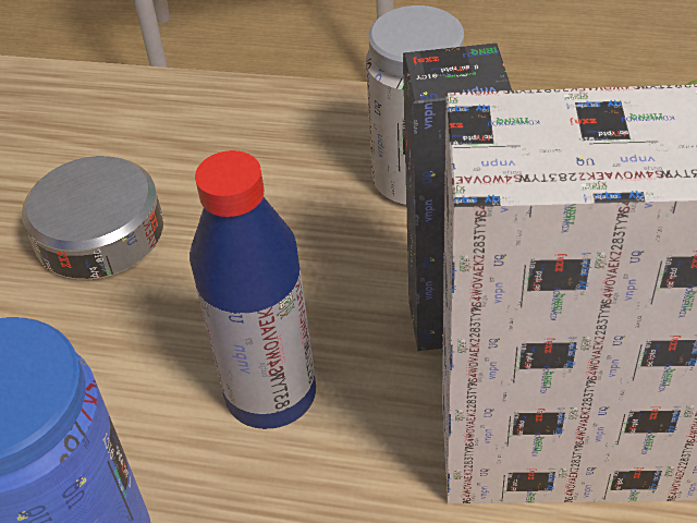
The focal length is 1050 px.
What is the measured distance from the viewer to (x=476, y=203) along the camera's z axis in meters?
0.383

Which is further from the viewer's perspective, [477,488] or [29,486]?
[477,488]

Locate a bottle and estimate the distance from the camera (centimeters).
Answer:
(251,294), 49.7 centimeters

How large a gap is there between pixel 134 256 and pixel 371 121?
0.171 metres

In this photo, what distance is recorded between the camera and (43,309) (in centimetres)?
64.9

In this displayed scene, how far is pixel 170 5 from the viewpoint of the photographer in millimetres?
2124

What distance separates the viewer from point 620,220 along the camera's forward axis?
387 millimetres

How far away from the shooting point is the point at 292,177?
717 millimetres

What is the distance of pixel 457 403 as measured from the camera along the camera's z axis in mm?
476

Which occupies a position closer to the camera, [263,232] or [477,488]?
[263,232]

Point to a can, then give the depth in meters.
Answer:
[93, 217], 0.651 meters

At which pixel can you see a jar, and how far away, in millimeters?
(15,429), 416 millimeters

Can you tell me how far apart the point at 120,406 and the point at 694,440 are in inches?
12.19

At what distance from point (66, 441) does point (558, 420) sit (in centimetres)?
21.9

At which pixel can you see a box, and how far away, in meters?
(625, 292), 0.417 meters

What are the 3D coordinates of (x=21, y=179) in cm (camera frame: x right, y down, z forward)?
(-22.8, -5.7, 73.2)

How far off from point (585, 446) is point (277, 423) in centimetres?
17.1

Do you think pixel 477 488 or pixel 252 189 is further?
pixel 477 488

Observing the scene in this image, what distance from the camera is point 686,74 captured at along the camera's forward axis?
188.2 cm

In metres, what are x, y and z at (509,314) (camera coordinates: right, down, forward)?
(0.065, 0.022, 0.428)

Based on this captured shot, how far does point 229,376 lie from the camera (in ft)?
1.814
